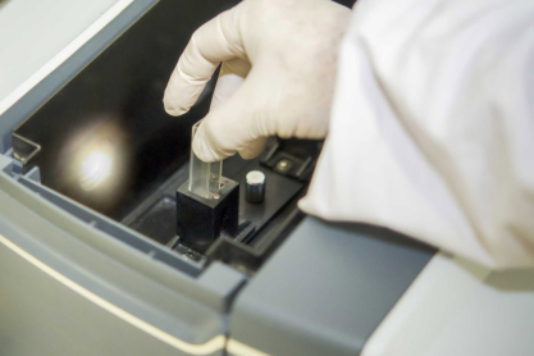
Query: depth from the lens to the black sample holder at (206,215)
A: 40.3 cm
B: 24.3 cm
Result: A
